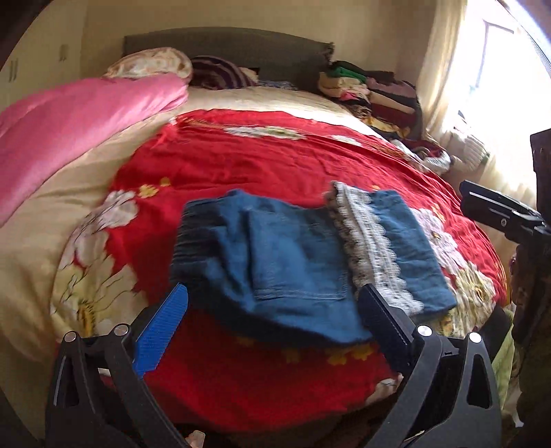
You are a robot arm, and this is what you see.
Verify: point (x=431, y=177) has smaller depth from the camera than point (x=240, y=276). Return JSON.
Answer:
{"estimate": false}
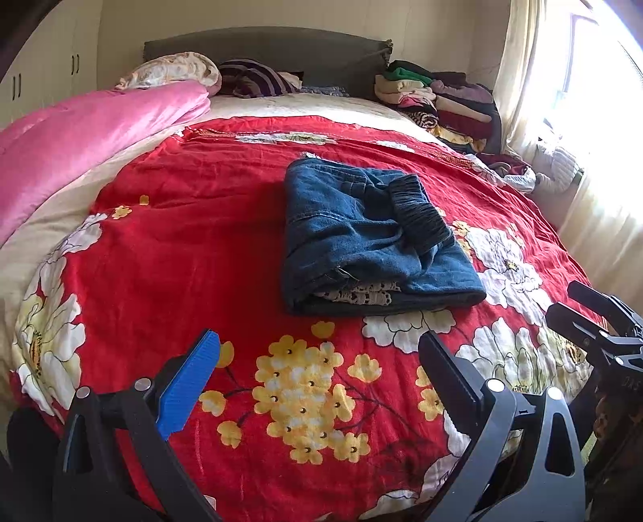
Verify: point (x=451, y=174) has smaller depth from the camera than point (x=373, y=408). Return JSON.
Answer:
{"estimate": false}
